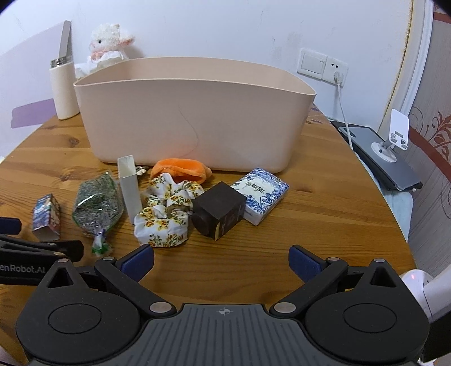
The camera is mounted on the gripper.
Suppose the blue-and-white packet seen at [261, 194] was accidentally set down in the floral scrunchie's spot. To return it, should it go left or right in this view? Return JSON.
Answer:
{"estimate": "right"}
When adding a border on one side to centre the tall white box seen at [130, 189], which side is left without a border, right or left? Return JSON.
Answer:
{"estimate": "right"}
